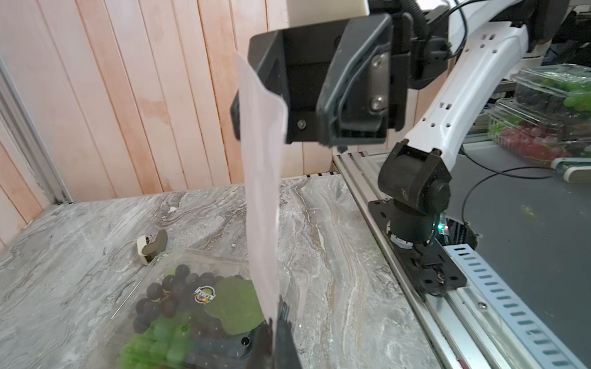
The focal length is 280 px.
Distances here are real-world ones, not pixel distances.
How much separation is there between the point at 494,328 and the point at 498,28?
0.362 m

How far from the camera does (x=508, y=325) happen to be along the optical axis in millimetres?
350

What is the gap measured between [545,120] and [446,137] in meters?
0.383

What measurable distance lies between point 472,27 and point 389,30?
244 mm

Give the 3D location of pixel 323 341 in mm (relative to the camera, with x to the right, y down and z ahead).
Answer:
(32, 175, 342)

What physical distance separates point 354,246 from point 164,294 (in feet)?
0.949

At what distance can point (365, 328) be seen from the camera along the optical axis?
353 millimetres

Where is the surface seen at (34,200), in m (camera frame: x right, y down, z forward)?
(-0.618, 0.035, 0.611)

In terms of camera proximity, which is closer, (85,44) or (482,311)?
(482,311)

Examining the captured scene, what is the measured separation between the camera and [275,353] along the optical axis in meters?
0.080

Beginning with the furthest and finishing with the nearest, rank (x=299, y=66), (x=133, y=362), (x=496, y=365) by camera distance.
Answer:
(x=496, y=365) → (x=133, y=362) → (x=299, y=66)

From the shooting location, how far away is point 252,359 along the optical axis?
7.8 cm

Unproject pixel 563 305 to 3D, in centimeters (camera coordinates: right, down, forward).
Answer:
(32.1, 13.6, 36.8)

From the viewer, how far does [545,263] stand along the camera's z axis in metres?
0.420

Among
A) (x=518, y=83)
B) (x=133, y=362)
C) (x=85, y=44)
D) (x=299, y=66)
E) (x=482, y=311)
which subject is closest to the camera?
(x=299, y=66)

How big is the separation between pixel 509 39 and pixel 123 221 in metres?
0.712

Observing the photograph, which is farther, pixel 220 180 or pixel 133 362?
pixel 220 180

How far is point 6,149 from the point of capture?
0.556 metres

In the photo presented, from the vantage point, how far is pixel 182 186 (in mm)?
716

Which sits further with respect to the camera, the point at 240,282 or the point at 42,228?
the point at 42,228

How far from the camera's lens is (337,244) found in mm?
472

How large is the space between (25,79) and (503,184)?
1.008 metres

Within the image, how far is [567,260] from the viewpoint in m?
0.424
